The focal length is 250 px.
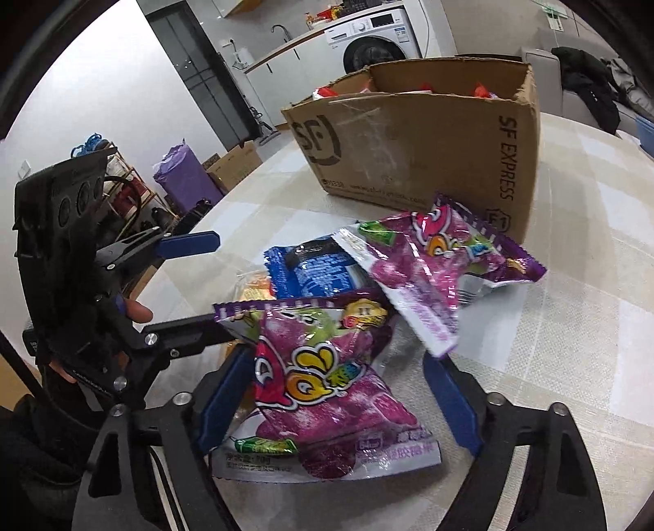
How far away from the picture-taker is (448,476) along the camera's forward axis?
0.09 meters

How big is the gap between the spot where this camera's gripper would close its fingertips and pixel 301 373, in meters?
0.04

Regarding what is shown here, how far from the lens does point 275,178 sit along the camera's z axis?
0.36 metres

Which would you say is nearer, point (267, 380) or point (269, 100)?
point (267, 380)

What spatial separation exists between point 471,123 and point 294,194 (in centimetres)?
24.1

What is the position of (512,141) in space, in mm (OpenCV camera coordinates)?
(92, -74, 93)

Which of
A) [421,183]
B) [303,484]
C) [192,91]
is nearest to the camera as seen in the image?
[303,484]

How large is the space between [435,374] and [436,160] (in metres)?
0.13

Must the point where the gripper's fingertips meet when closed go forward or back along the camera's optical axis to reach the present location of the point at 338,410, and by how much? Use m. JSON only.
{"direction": "back", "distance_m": 0.041}

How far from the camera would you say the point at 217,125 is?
2.25 m

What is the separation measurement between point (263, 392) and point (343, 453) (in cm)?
4.0

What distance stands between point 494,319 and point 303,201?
23.6cm

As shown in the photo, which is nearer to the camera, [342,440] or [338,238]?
[342,440]

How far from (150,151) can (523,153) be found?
7.021 ft

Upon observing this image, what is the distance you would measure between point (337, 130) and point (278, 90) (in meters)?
3.09

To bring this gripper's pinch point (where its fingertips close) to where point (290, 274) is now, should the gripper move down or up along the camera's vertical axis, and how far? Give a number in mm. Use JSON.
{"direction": "up", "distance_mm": 42}

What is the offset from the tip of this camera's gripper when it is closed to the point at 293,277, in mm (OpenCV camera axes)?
(-30, -39, 27)

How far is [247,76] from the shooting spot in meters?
2.18

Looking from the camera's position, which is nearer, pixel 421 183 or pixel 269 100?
pixel 421 183

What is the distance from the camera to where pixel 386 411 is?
0.292ft

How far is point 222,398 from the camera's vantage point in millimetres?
76

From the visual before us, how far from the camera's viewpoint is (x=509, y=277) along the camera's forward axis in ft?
0.38

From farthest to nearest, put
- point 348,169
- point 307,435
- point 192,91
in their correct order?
point 192,91
point 348,169
point 307,435

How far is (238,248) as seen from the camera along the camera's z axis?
10.78 inches

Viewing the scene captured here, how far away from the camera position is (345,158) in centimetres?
20.2

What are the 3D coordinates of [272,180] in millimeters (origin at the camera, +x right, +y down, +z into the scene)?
(-106, -163, 366)

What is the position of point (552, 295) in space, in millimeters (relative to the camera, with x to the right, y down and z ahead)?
(140, 9, 120)
